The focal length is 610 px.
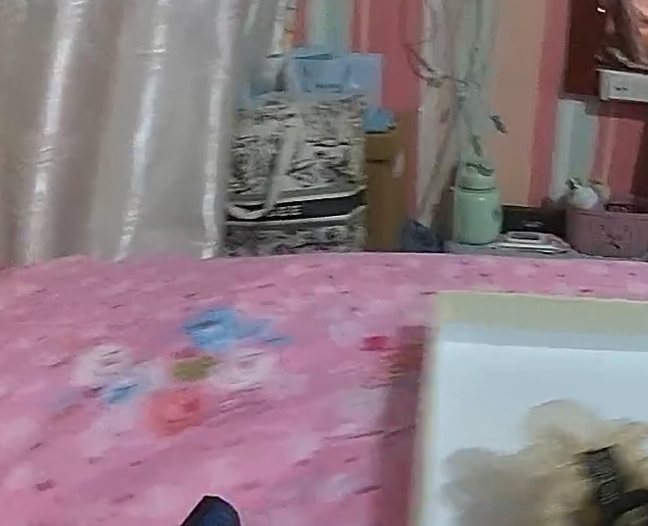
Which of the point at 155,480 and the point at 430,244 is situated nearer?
the point at 155,480

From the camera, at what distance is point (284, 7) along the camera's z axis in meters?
1.19

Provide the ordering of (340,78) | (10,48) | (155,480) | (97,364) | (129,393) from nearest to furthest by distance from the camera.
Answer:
(155,480) → (129,393) → (97,364) → (10,48) → (340,78)

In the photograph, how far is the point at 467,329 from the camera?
327mm

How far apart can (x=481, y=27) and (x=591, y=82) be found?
0.26 metres

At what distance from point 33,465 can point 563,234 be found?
117.4 centimetres

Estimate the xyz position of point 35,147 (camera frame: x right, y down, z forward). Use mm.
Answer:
(-284, -115, 535)

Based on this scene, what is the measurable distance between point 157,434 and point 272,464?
0.06 metres

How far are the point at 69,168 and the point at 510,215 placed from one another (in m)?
0.95

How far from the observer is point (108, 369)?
0.32 m

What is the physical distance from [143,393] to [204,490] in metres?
0.08

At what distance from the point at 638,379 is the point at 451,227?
39.04 inches

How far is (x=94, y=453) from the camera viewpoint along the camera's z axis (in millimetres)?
264

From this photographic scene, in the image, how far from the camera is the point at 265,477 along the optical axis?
0.25 meters

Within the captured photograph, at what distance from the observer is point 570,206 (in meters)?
1.20

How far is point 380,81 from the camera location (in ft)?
4.04

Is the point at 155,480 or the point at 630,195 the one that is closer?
the point at 155,480

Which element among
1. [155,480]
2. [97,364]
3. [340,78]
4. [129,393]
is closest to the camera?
[155,480]

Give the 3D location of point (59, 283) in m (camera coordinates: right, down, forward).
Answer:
(-0.208, 0.010, 0.440)

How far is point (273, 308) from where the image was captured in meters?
0.38

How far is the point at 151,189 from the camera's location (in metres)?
0.71

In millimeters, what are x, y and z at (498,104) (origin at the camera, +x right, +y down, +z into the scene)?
(346, -335, 1195)

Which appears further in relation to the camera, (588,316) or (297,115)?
(297,115)
